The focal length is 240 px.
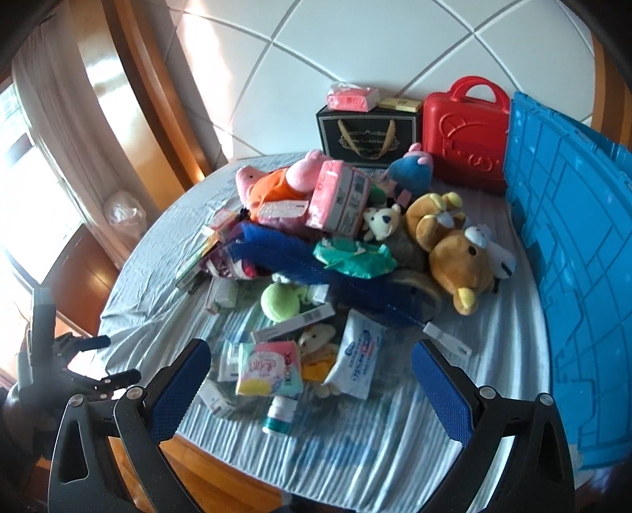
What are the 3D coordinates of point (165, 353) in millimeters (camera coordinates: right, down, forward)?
(-299, 170, 416)

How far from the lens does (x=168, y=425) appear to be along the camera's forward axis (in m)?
0.07

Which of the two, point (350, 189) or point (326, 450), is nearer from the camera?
point (326, 450)

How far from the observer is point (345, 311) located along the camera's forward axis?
0.36 meters

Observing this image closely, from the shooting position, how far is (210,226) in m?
0.56

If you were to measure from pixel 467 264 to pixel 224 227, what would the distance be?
51.5 cm

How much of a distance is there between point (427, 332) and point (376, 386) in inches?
4.23

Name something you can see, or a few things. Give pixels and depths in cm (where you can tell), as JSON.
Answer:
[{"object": "black gift bag", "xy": [367, 136], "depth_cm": 57.6}, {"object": "white wipes packet", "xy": [358, 365], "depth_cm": 30.6}, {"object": "Kotex pack", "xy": [271, 373], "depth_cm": 29.5}, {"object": "white padded headboard", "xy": [356, 47]}, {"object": "red case", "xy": [464, 134], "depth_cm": 41.7}, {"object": "brown bear", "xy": [454, 241], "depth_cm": 30.6}]

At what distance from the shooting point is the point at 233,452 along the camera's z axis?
28.4cm

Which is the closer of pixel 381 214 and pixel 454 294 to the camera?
pixel 454 294

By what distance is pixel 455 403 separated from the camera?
6.7cm

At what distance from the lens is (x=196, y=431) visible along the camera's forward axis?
310 millimetres

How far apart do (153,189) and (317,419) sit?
1.26 m

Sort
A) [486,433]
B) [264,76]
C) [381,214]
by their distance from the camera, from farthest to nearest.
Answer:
[264,76], [381,214], [486,433]

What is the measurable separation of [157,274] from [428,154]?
2.514ft

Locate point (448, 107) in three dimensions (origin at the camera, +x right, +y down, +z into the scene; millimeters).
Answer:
(309, -370, 394)

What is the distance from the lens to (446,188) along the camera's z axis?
0.54 metres

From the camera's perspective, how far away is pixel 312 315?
335mm
